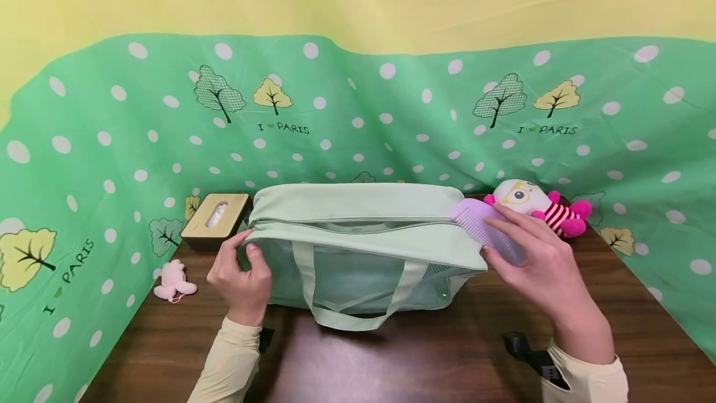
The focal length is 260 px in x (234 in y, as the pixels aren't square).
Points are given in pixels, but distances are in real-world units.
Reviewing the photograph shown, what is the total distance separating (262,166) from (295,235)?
384mm

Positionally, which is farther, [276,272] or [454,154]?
[454,154]

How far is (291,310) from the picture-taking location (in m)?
0.510

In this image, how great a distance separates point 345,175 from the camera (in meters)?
0.687

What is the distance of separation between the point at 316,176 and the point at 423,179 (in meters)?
0.279

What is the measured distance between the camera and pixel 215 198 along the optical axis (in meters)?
0.675

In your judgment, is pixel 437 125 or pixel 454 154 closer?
pixel 437 125

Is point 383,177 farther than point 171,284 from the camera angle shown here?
Yes

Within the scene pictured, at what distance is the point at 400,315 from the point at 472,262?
0.238 m

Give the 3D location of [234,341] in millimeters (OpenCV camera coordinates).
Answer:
(-146, 197, 333)

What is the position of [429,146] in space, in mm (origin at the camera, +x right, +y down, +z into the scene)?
(179, -138, 578)

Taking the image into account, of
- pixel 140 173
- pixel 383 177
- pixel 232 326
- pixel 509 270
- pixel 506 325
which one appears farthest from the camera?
pixel 383 177

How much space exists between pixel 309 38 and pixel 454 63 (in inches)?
10.41

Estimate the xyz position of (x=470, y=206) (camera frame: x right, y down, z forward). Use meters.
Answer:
(0.164, 0.006, 0.350)

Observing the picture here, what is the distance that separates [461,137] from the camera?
570mm

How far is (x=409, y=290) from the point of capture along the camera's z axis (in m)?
0.343

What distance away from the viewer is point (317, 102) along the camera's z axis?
1.742ft

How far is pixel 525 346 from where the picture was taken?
32.6 centimetres

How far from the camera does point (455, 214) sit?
0.351m

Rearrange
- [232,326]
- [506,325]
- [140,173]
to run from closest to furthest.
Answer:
[232,326], [506,325], [140,173]

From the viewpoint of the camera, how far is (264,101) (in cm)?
53.0

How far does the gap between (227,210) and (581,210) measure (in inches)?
32.02

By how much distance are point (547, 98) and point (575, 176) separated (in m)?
0.244
